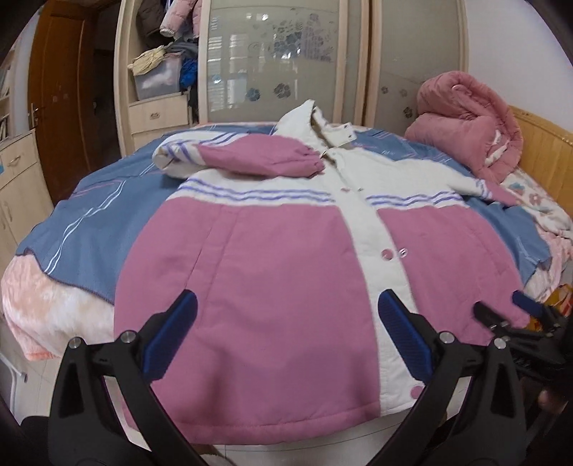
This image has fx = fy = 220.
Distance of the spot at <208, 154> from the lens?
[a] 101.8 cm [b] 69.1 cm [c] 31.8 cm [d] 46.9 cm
c
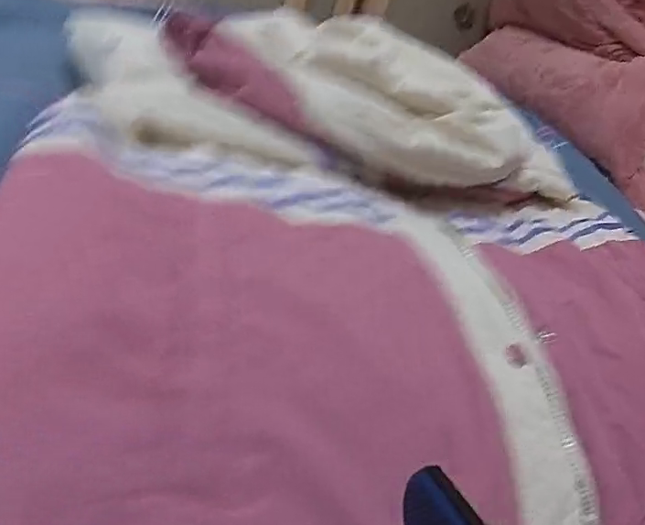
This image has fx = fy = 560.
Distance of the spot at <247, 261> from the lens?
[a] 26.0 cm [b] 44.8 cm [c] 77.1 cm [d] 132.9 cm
a
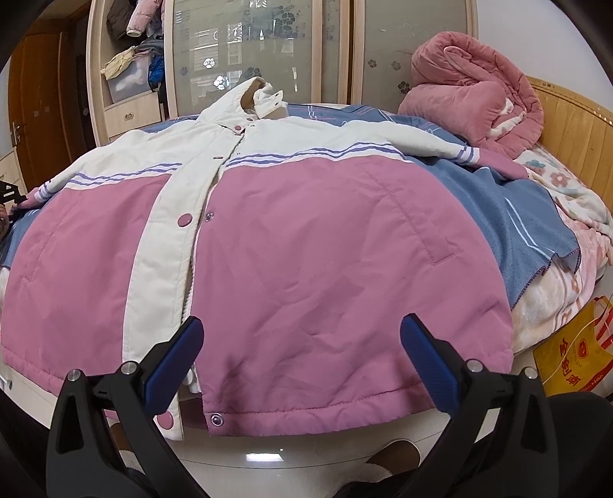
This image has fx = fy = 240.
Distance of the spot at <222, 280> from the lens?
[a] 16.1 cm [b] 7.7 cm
a
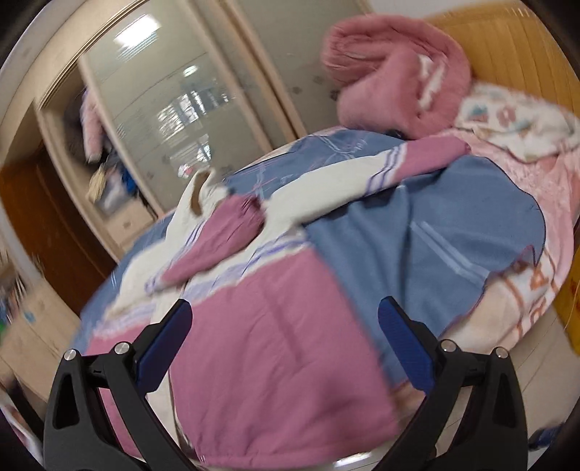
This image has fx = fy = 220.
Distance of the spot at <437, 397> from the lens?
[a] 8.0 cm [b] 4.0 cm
b
